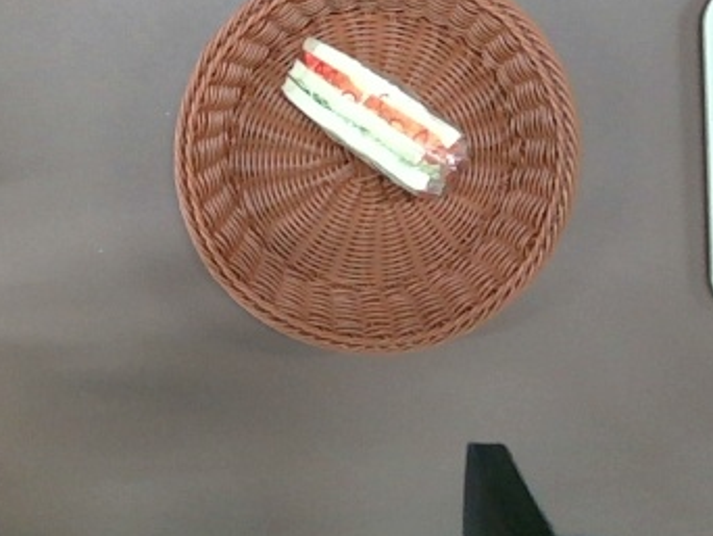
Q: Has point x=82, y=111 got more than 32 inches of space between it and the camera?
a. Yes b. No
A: b.
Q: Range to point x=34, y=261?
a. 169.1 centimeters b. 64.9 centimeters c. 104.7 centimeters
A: b.
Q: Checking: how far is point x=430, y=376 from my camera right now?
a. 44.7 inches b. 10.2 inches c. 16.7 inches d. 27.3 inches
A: d.
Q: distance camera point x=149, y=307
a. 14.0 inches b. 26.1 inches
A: b.
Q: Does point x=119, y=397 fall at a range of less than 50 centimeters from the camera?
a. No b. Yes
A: a.
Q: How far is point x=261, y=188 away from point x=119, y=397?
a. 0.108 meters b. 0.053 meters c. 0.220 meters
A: c.
